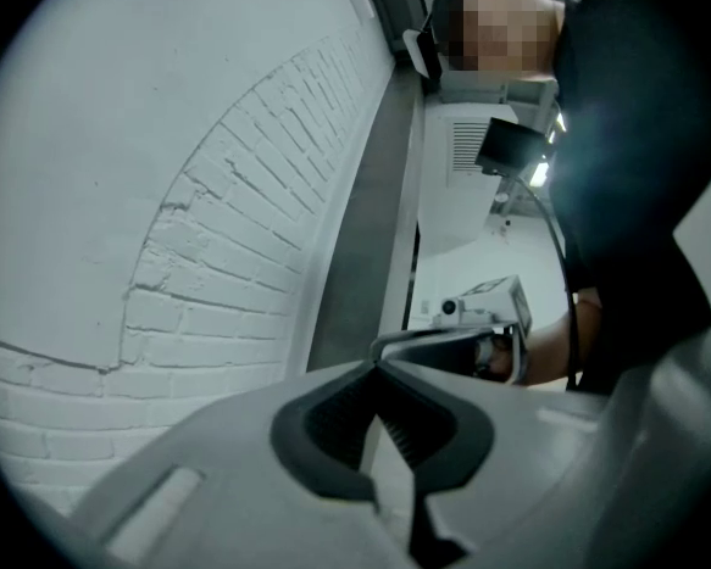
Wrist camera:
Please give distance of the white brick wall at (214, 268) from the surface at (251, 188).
About 18.0 cm.

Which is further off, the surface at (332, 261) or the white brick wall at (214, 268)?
The surface at (332, 261).

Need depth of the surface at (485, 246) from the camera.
About 308.8 cm.

